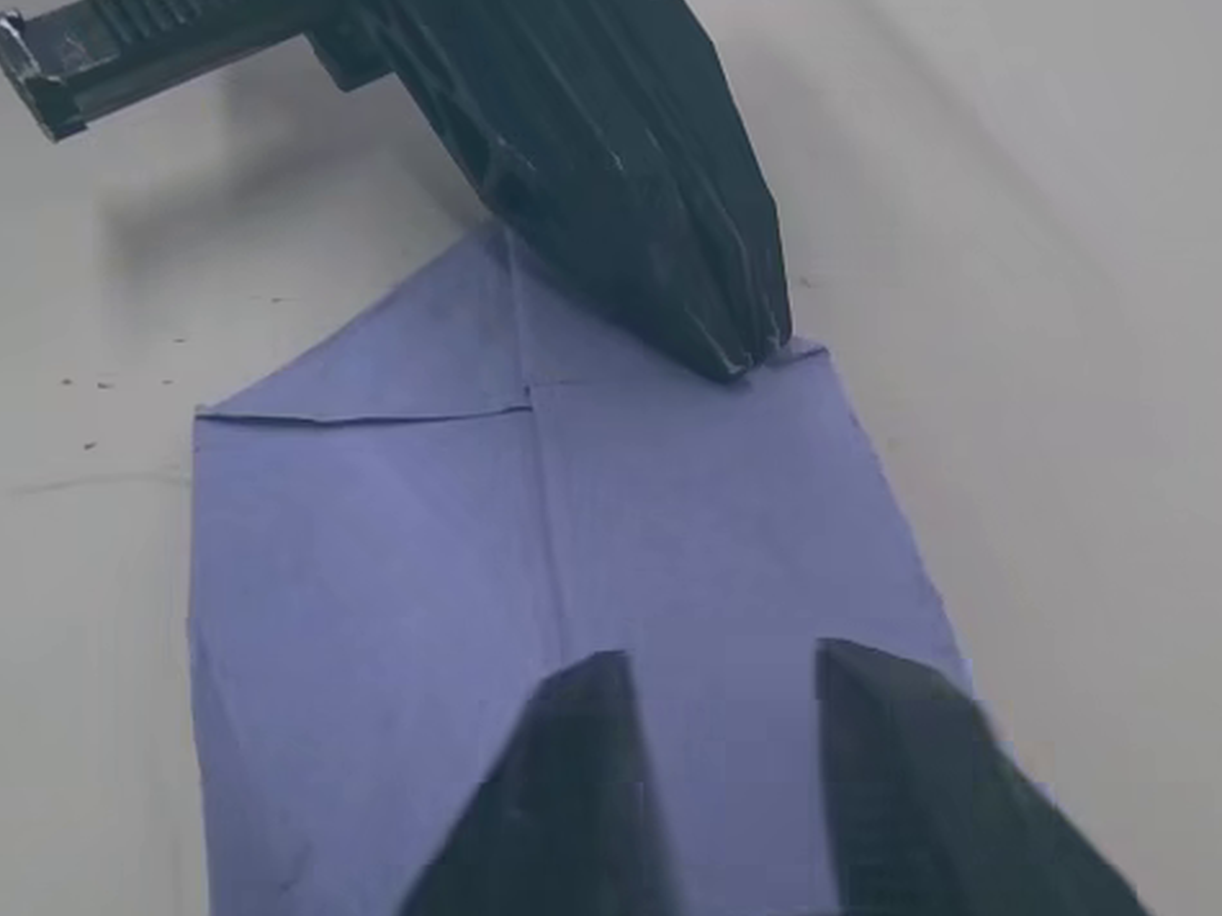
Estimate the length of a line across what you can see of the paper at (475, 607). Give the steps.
Real span ≈ 8.2 cm
Opposite edges: (193, 654), (908, 536)
Span in the image = √((908 - 193)² + (654 - 536)²) = 725 px
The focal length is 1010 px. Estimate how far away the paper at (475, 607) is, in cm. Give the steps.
Depth = focal length · real span / span in the image = 1010 · 8.2 / 725 = 11.4 cm
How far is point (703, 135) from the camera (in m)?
0.122
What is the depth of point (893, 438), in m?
0.137
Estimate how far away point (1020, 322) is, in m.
0.148
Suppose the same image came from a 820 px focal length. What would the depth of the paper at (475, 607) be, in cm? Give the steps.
Depth = focal length · real span / span in the image = 820 · 8.2 / 725 = 9.3 cm
